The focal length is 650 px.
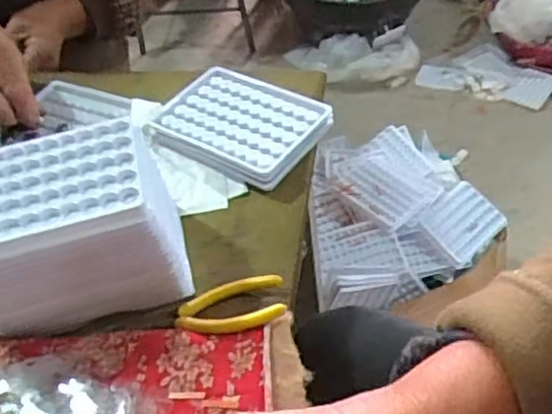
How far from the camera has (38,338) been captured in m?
0.41

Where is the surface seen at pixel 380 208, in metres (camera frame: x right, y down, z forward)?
(0.153, 0.002, 0.941)

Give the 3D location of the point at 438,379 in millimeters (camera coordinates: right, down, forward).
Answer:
(68, 72, 269)

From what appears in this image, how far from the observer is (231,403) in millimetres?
370

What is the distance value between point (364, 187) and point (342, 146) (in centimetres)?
13.6

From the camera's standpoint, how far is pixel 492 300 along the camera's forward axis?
0.947 feet

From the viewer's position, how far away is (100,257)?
0.39 m

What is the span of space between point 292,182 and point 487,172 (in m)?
1.08

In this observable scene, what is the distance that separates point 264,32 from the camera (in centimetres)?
193.1

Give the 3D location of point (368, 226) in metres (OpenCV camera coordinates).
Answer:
(0.133, 0.028, 0.937)

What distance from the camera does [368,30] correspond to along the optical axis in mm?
1709

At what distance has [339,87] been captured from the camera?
1.73 meters

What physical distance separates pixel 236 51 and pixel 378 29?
427 mm

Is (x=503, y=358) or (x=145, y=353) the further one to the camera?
(x=145, y=353)

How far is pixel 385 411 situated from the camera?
259 mm

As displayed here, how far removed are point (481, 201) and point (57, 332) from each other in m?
0.72

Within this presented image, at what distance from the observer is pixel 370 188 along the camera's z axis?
962mm

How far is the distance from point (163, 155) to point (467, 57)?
1.40 m

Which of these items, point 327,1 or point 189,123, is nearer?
point 189,123

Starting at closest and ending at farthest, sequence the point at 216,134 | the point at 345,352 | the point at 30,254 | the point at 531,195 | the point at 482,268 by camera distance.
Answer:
the point at 30,254, the point at 345,352, the point at 216,134, the point at 482,268, the point at 531,195

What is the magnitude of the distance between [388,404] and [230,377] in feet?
0.46

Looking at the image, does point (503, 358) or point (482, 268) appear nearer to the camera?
point (503, 358)

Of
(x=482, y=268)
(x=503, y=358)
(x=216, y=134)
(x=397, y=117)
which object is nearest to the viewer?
(x=503, y=358)
